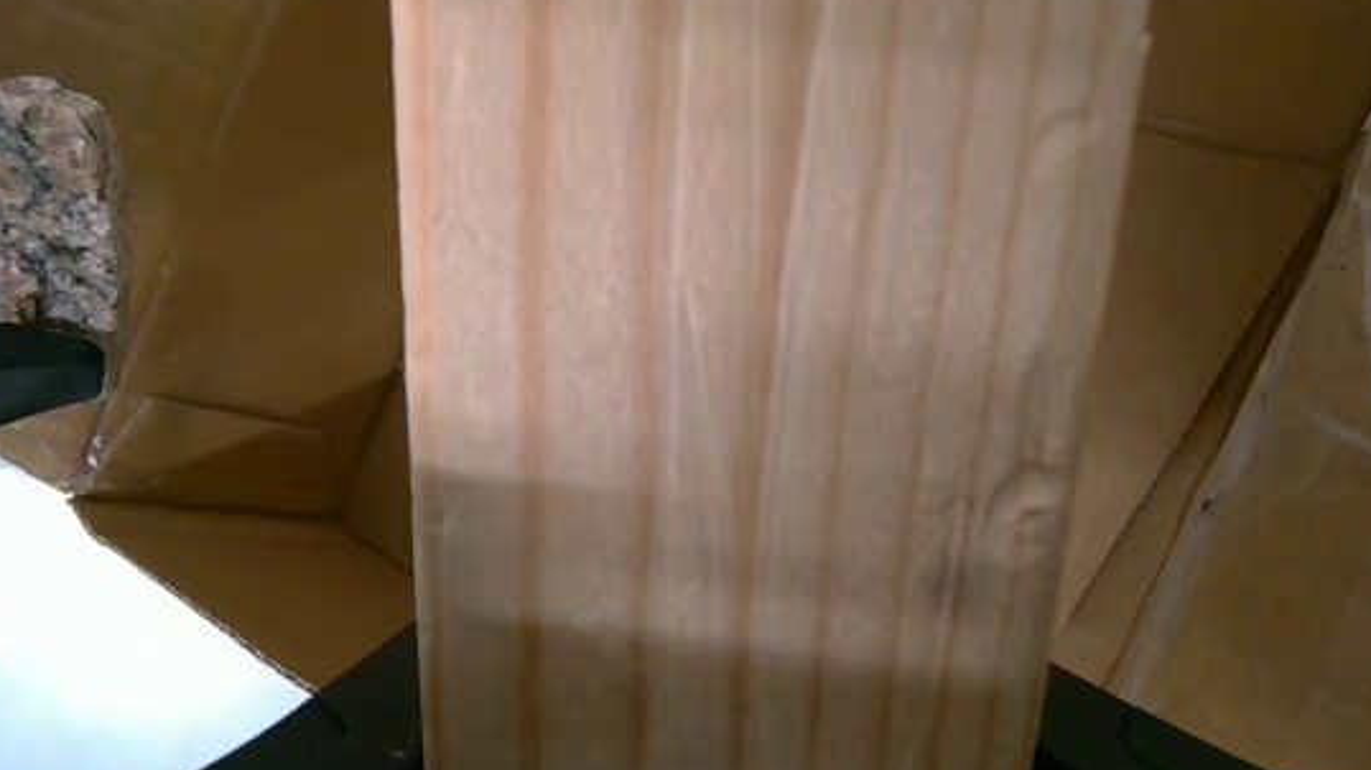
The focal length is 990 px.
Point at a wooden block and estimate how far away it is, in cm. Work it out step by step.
Position in the image: (770, 100)
Edges: (411, 433), (1071, 433)
Size in the image = 1071 - 411 = 660 px
True size ≈ 4.1 cm
Depth = focal length * true size / size in the image = 990 * 4.1 / 660 = 6.1 cm
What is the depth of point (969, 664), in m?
0.064
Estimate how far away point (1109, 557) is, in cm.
24.0
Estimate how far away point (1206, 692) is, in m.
0.132
